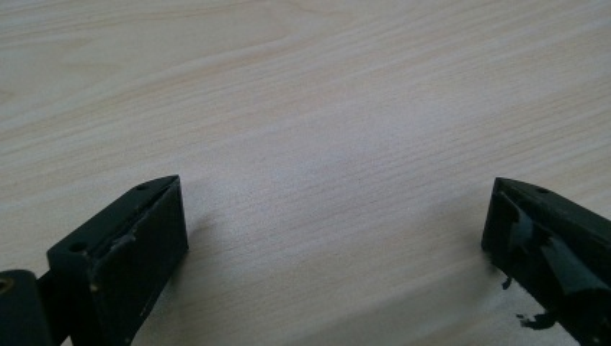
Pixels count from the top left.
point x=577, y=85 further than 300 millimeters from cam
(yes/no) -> no
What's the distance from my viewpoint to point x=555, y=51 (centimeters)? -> Around 13.4 centimeters.
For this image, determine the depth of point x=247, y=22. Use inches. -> It's 5.7 inches away.
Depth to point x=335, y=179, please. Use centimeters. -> I'd estimate 11.0 centimeters.
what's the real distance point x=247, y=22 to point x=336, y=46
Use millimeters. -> Roughly 44 millimeters in a straight line.
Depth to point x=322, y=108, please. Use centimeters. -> About 12.3 centimeters from the camera.
